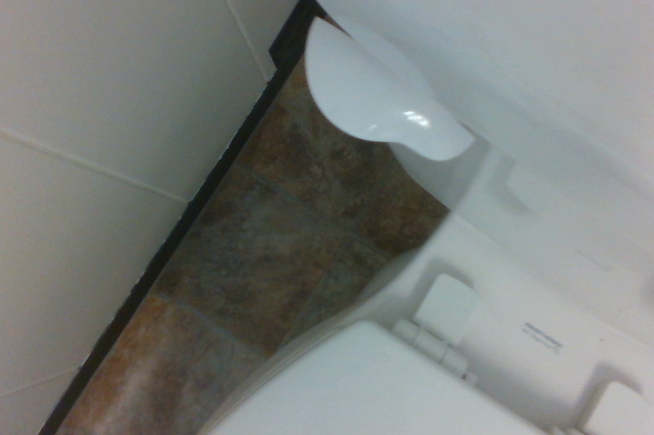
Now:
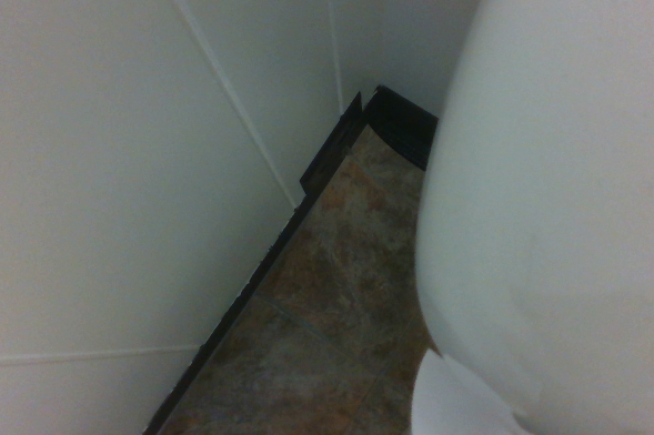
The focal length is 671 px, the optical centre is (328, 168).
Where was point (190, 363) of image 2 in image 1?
[179, 218]
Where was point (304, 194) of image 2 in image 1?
[275, 68]
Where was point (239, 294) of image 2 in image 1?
[220, 159]
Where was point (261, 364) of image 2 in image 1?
[244, 226]
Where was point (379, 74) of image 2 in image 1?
out of view
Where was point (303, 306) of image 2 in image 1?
[280, 175]
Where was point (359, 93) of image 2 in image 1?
out of view
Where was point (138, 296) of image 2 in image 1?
[128, 123]
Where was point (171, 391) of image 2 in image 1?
[164, 242]
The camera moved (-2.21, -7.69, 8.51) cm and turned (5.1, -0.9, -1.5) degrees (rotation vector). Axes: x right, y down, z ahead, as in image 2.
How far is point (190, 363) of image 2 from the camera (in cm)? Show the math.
Match in image 1: (179, 218)
Lens distortion: small
Corrected for the turn = (179, 218) rotated by (-5.1, 0.9, 1.5) degrees = (186, 275)
Parallax in y = 275 − 363 = -88 px
Pixels from centre = 275 − 168 = 107 px
Depth = (focal length × move down − pixels from centre × move ahead) / parallax = (671 × (-7.69) − 107 × 8.51) / (-88) = (-5159.99 − 910.57) / (-88) = -6070.56 / (-88) = 69.0 cm
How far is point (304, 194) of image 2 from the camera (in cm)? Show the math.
Match in image 1: (275, 68)
Lens distortion: small
Corrected for the turn = (275, 68) rotated by (-5.1, 0.9, 1.5) degrees = (288, 127)
Parallax in y = 127 − 194 = -67 px
Pixels from centre = 127 − 168 = -41 px
Depth = (focal length × move down − pixels from centre × move ahead) / parallax = (671 × (-7.69) − (-41) × 8.51) / (-67) = (-5159.99 − (-348.91)) / (-67) = -4811.08 / (-67) = 71.8 cm
